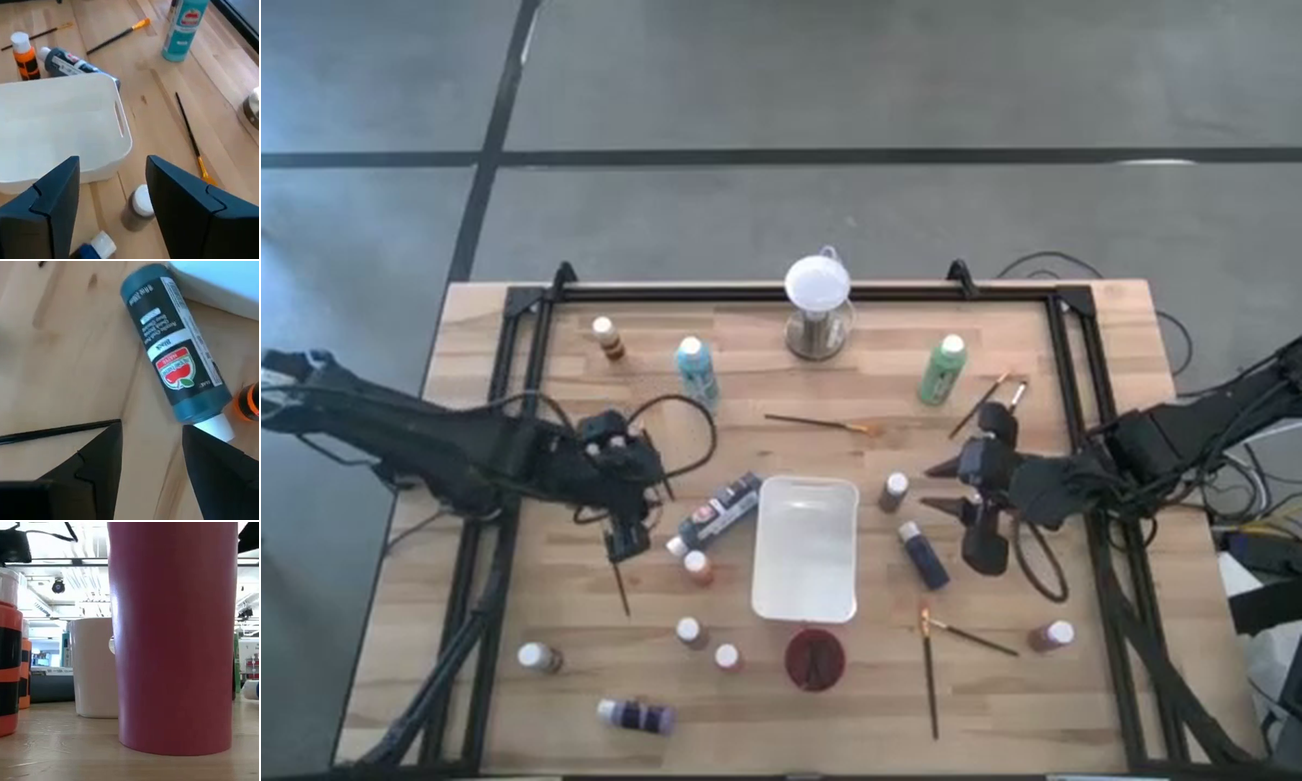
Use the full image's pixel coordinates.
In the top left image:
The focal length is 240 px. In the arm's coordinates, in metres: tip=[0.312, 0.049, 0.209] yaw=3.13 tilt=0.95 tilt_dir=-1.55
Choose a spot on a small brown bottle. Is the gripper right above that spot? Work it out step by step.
Small brown bottle: at (139, 205)
Where the gripper would land: (113, 239)
Offset right in the image ≈ 0.024 m
Offset up in the image ≈ 0.016 m
Image right, in the arm's axes = (cos(yaw), sin(yaw)) = (cos(3.13), sin(3.13)) = (-1.000, 0.012)
Image up, in the arm's axes = (-sin(yaw), cos(yaw)) = (-0.012, -1.000)
Move = offset right × image right + offset up × image up = 0.024 × (-1.000, 0.012) + 0.016 × (-0.012, -1.000) = (-0.024, -0.016) m
Target = tip + move = (0.312, 0.049) + (-0.024, -0.016) = (0.288, 0.033) m
Distance to move = √((-0.024)² + (-0.016)²) = 0.029 m
Lined up (within 0.02 m)? 0.029 ≥ 0.02, so no
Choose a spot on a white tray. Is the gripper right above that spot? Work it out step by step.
White tray: at (46, 129)
Where the gripper would land: (113, 239)
Offset right in the image ≈ -0.100 m
Offset up in the image ≈ 0.161 m
Image right, in the arm's axes = (cos(yaw), sin(yaw)) = (cos(3.13), sin(3.13)) = (-1.000, 0.012)
Image up, in the arm's axes = (-sin(yaw), cos(yaw)) = (-0.012, -1.000)
Move = offset right × image right + offset up × image up = -0.100 × (-1.000, 0.012) + 0.161 × (-0.012, -1.000) = (0.098, -0.162) m
Target = tip + move = (0.312, 0.049) + (0.098, -0.162) = (0.410, -0.113) m
Distance to move = √(0.098² + (-0.162)²) = 0.189 m
Lined up (within 0.02 m)? 0.189 ≥ 0.02, so no
